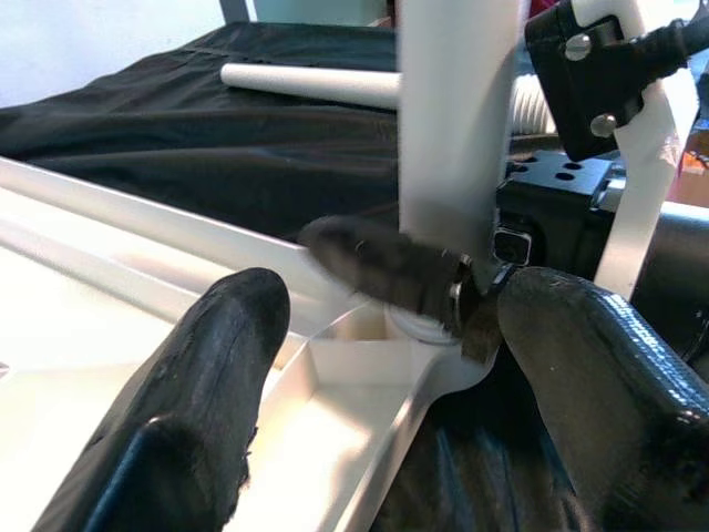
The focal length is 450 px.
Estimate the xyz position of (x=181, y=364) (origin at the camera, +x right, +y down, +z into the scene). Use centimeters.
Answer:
(-2.5, 1.3, 6.3)

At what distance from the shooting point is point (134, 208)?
0.903 feet

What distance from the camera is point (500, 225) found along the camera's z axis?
0.15 m

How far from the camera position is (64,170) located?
1.083 ft

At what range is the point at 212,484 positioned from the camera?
6.3cm

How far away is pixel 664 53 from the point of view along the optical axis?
10.3cm

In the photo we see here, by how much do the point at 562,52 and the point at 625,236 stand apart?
0.165ft

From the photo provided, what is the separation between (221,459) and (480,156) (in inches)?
4.58

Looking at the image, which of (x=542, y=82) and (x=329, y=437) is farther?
(x=329, y=437)

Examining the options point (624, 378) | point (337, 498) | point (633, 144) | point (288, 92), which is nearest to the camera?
point (624, 378)

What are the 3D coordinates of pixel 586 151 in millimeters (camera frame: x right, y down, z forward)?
(63, -32, 123)

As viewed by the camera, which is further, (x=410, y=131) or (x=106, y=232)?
(x=106, y=232)

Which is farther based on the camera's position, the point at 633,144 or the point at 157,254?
the point at 157,254

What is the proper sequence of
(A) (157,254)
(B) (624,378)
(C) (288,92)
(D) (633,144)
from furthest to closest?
(C) (288,92)
(A) (157,254)
(D) (633,144)
(B) (624,378)

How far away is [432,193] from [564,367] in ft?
0.29

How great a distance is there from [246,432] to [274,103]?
1.402 ft

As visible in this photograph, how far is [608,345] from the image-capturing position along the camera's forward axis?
0.215 ft

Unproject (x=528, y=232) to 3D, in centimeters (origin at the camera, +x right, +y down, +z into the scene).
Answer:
(5.3, -1.1, 14.0)

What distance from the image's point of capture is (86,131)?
14.05 inches

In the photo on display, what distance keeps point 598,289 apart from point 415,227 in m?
0.09

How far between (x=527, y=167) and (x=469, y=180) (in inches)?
0.77

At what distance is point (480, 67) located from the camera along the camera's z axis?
129 mm

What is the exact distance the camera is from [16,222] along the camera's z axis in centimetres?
30.7
